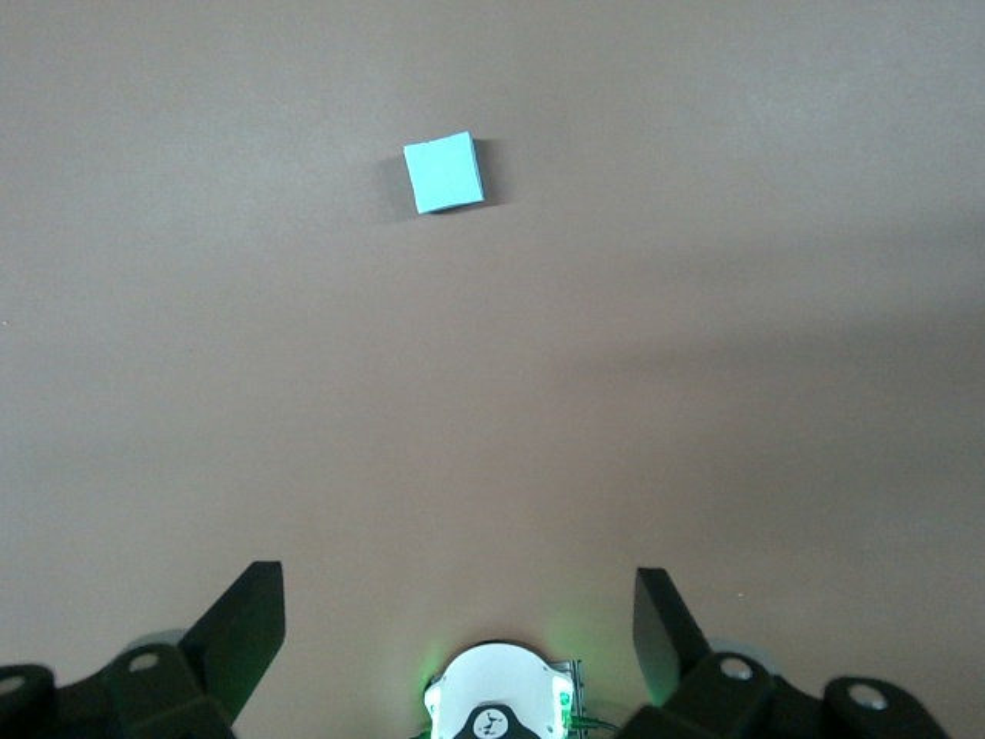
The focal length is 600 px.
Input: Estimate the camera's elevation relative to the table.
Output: The camera is at 24.1in.
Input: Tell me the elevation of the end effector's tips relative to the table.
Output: The drop is 18.5in.
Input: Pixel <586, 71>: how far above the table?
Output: Its height is 0.0in.
